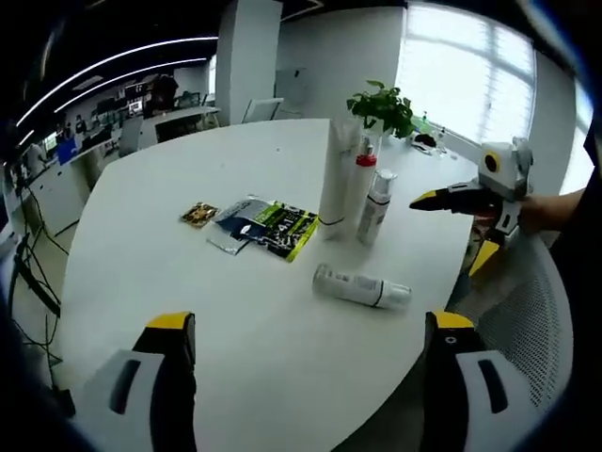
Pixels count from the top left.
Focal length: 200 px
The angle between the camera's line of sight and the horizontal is 39°.
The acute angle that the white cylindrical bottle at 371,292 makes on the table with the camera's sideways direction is 19°.
